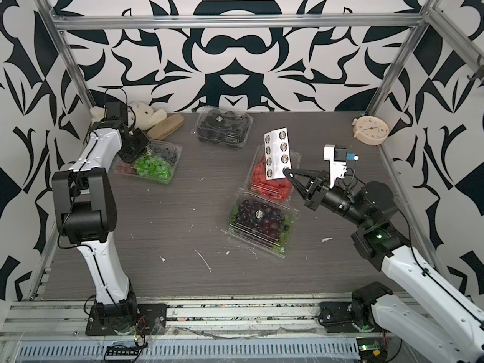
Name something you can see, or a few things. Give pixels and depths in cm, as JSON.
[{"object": "purple grape clamshell box", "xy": [268, 225], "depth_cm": 84.2}, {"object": "empty stacked clamshell boxes", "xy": [215, 122], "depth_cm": 109.0}, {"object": "beige alarm clock", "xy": [368, 130], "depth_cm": 113.9}]
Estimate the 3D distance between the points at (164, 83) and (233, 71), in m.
0.276
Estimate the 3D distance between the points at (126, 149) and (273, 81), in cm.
63.8
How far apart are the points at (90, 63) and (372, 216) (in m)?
1.039
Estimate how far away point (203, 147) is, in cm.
112.0
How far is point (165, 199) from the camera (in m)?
0.984
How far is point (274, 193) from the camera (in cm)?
90.1
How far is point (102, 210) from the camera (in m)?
0.528
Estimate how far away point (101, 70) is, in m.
1.109
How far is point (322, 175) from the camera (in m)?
0.657
